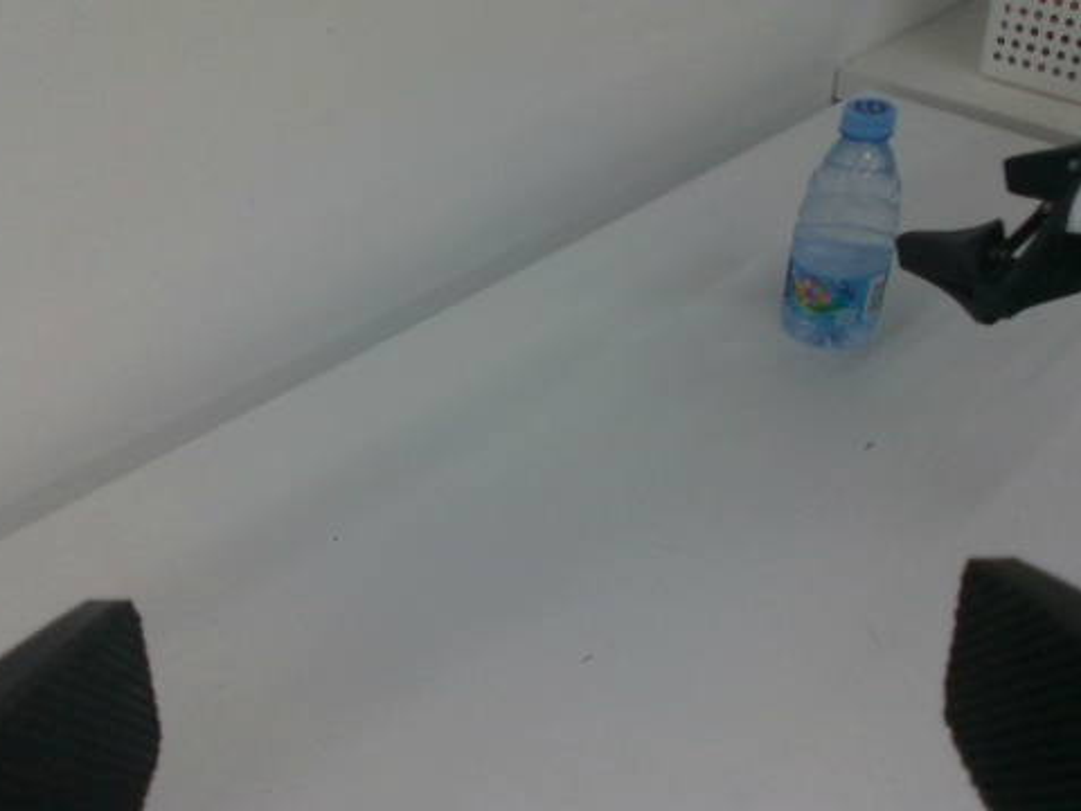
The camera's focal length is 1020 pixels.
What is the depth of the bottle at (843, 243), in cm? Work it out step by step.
Actual size ≈ 15.9 cm
Opposite edges: (826, 348), (868, 97)
Apparent size = √((868 - 826)² + (348 - 97)²) = 254 px
Distance = focal length · actual size / apparent size = 1020 · 15.9 / 254 = 63.9 cm
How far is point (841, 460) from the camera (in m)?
0.597
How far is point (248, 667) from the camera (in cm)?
52.0
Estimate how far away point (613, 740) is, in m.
0.479
